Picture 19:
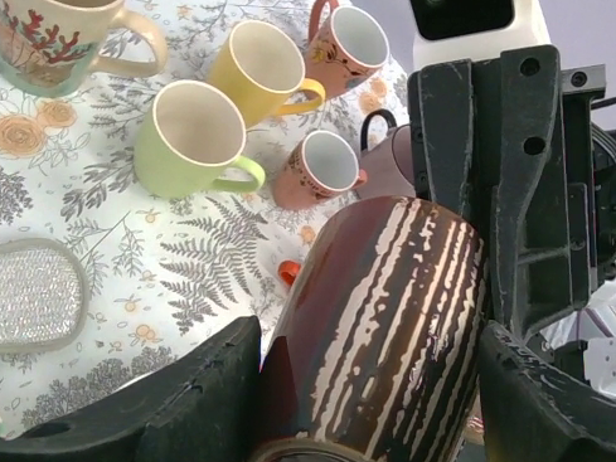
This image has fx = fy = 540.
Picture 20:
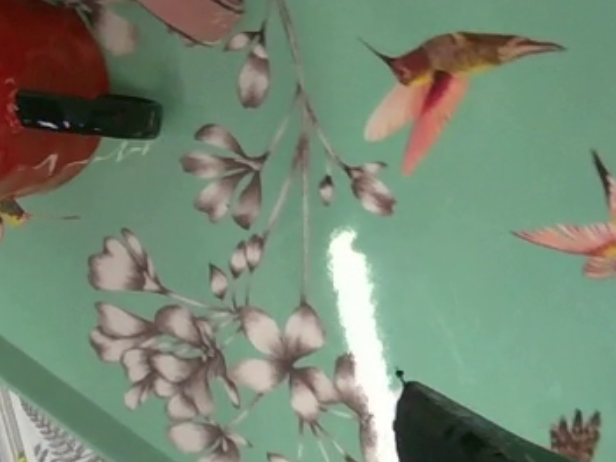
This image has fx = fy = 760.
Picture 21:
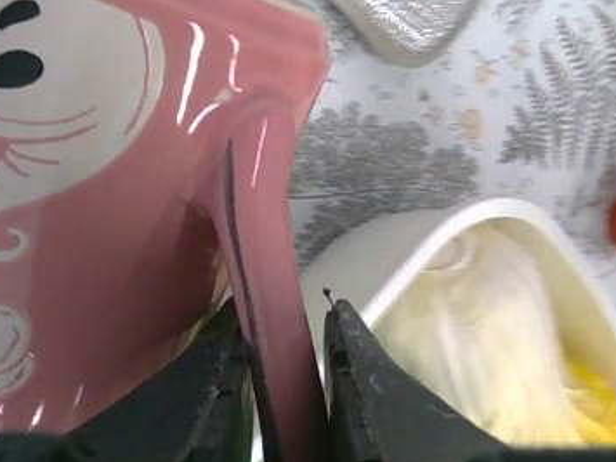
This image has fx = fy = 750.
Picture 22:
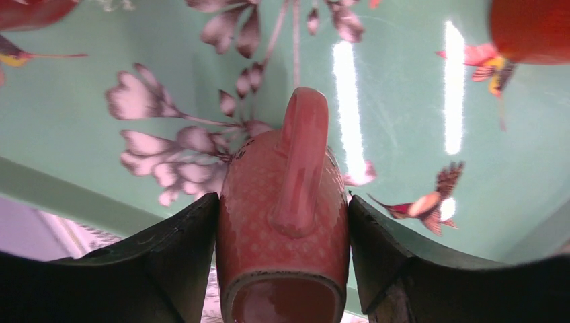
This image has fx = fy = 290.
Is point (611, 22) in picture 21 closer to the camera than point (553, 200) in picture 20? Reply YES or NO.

NO

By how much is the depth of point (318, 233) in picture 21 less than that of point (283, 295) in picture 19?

22 cm

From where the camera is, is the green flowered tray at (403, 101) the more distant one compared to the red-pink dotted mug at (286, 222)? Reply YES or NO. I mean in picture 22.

YES

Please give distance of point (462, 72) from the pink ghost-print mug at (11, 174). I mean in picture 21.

31 cm

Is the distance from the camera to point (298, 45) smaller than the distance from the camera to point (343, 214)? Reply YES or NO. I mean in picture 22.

NO

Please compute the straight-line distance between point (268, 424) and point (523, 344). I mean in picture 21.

22 cm

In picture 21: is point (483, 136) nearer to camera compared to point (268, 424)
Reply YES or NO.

NO

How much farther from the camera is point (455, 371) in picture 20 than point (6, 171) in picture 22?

16 cm

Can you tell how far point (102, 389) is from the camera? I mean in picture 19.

46 cm

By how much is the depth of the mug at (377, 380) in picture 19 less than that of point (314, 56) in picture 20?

18 cm

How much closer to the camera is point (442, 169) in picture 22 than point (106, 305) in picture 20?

14 cm

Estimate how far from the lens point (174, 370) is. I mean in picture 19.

10 cm

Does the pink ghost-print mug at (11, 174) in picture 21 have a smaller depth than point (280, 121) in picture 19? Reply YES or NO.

YES

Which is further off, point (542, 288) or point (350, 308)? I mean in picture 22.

point (350, 308)

